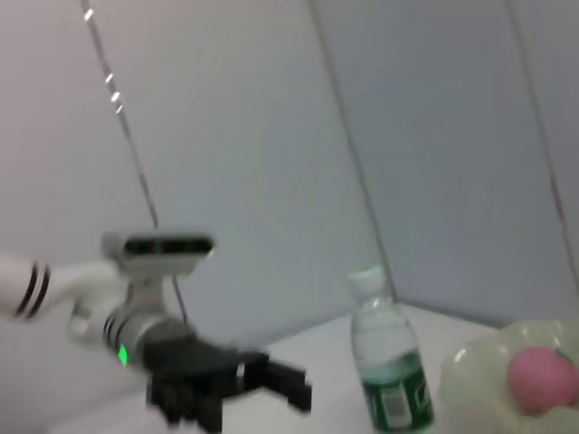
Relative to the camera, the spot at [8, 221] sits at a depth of 79.6 cm.
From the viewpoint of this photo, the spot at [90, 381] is 83.2 cm away.
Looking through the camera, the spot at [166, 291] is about 88.7 cm away.
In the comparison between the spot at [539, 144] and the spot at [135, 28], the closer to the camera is the spot at [539, 144].
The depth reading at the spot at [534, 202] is 64.1 cm.
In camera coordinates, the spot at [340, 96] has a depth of 97.0 cm.
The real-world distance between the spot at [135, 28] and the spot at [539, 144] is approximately 61.9 cm.
